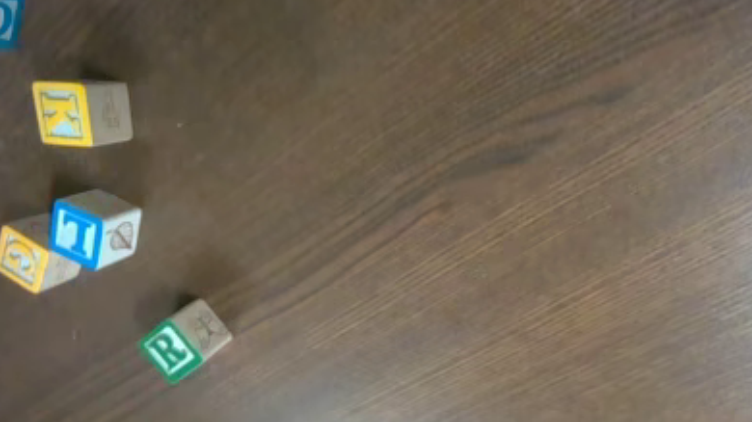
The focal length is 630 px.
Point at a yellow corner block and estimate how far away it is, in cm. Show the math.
Pixel: (60, 97)
Edge pixels: (58, 82), (67, 145)
Span in the image = √((67 - 58)² + (145 - 82)²) = 64 px
Actual span ≈ 3.0 cm
Depth = focal length × actual span / span in the image = 630 × 3.0 / 64 = 29.5 cm
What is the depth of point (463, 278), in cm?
32.2
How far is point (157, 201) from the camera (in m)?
0.346
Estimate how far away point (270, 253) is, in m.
0.341
